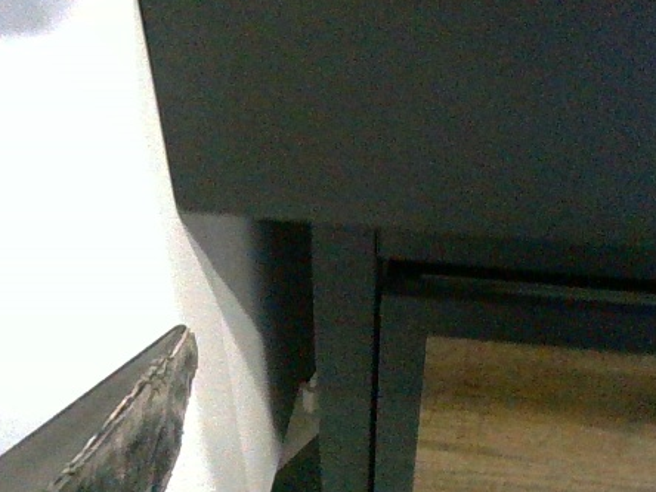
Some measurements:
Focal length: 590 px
In this image, the depth of the point at column 126, row 389 is roughly 8.3 cm.
Looking through the camera, the point at column 596, row 216 is about 20.4 cm away.
The direct distance between the point at column 637, row 220 and the point at column 126, row 389 works out to 18.5 cm.
The estimated depth of the point at column 637, row 220 from the camera is 20.2 cm.
Looking at the point at column 594, row 104 and the point at column 161, row 300, what sits nearer the lens is the point at column 594, row 104.
Of the point at column 8, row 486 and the point at column 228, row 101, the one farther from the camera is the point at column 228, row 101.
